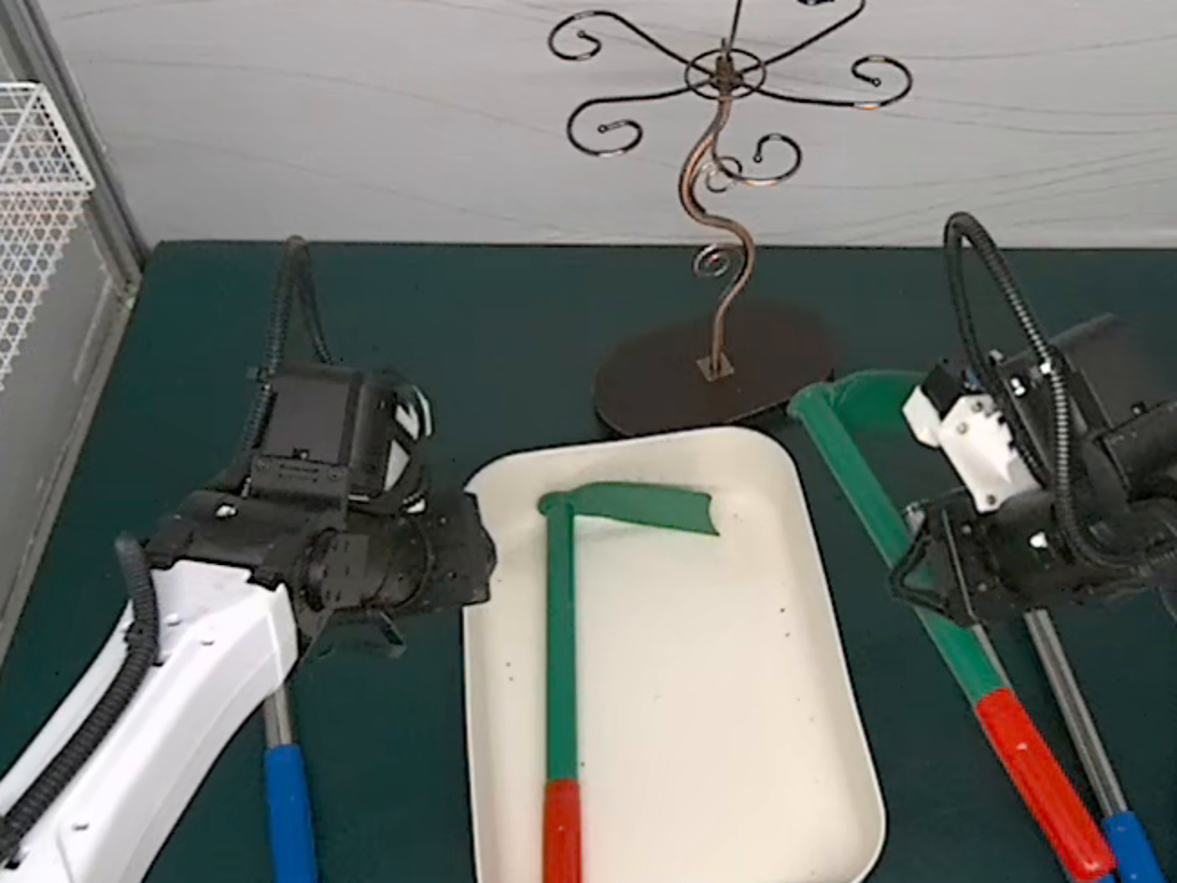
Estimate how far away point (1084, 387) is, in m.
0.627
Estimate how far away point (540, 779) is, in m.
0.906
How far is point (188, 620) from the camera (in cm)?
54.8
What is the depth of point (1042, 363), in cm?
62.7
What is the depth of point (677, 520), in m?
1.043
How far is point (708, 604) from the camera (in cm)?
100.7
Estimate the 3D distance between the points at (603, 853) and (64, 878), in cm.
48.6
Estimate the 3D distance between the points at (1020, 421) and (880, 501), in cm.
18.5
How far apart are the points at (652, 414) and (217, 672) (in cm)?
59.6
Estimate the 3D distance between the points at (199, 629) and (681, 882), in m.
0.438
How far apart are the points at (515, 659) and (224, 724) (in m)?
0.433
